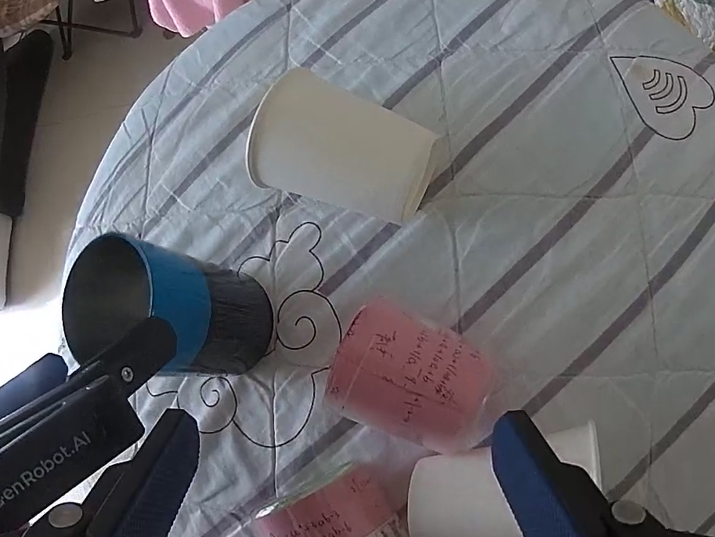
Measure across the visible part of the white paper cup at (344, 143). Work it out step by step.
Physical size: about 5.9 cm
Edge pixels: (317, 201), (366, 98)
Apparent size = sqrt((366 - 317)^2 + (201 - 98)^2) = 114 px
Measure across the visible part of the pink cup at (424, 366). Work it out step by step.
Physical size: about 5.3 cm
Edge pixels: (392, 435), (442, 328)
Apparent size = sqrt((442 - 392)^2 + (435 - 328)^2) = 118 px
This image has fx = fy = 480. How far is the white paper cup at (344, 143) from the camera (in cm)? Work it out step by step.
Distance = focal length * physical size / apparent size = 480 * 5.9 / 114 = 24.8 cm
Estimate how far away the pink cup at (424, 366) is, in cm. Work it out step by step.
Distance = focal length * physical size / apparent size = 480 * 5.3 / 118 = 21.6 cm
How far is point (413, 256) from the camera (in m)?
0.266
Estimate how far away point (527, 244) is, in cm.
24.7
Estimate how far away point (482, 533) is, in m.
0.185
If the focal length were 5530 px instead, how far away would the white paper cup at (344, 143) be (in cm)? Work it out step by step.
Distance = focal length * physical size / apparent size = 5530 * 5.9 / 114 = 286.2 cm
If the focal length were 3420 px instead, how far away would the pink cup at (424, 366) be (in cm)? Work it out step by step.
Distance = focal length * physical size / apparent size = 3420 * 5.3 / 118 = 153.6 cm
